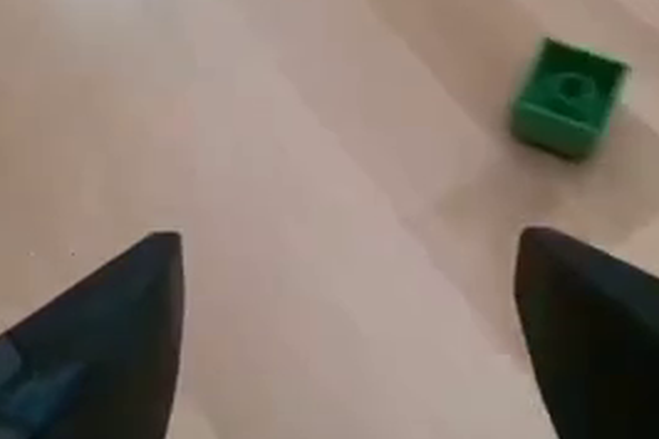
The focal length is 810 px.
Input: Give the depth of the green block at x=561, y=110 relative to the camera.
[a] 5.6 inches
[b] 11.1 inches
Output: b
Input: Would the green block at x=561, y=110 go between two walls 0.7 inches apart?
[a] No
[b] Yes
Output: a
